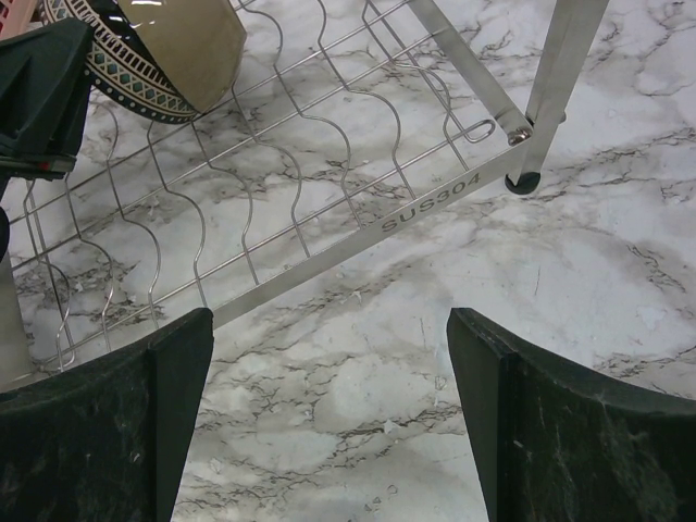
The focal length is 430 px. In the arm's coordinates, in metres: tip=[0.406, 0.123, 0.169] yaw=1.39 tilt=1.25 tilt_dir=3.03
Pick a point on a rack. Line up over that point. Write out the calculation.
Rack: pixel (363, 119)
Where the gripper would land: (386, 366)
Gap right in the picture ~ -0.008 m
Gap up in the picture ~ 0.198 m
Picture right, in the arm's axes = (cos(yaw), sin(yaw)) = (cos(1.39), sin(1.39)) = (0.180, 0.984)
Picture up, in the arm's axes = (-sin(yaw), cos(yaw)) = (-0.984, 0.180)
Move = gap right * picture right + gap up * picture up = -0.008 * (0.180, 0.984) + 0.198 * (-0.984, 0.180) = (-0.196, 0.028) m
Goal = tip + move = (0.406, 0.123) + (-0.196, 0.028) = (0.210, 0.151) m
Length of the move = sqrt((-0.196)**2 + 0.028**2) = 0.198 m
Lined up before moving (within 0.02 m)? 0.198 >= 0.02, so no
